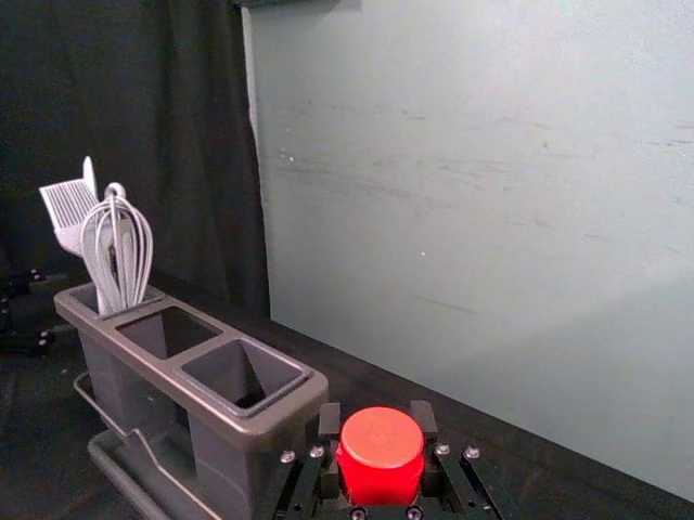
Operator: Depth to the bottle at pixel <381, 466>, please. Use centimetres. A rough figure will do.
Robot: Roughly 13 centimetres.
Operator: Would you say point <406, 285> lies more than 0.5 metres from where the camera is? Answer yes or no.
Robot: yes
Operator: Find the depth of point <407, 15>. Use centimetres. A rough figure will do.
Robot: Maybe 67 centimetres.
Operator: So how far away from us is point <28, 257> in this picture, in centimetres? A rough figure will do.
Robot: 77 centimetres from the camera.
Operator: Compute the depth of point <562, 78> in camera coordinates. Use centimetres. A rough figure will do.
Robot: It's about 58 centimetres away.
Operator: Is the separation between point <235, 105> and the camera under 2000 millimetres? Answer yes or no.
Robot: yes
